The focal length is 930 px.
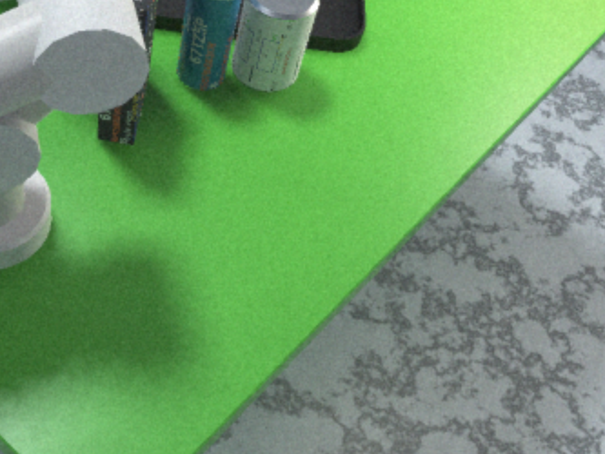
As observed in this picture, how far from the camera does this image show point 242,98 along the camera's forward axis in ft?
3.284

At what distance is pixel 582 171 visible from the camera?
1.919 meters

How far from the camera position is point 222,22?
3.012 feet

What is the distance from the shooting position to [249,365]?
0.816 meters

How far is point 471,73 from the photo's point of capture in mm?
1098
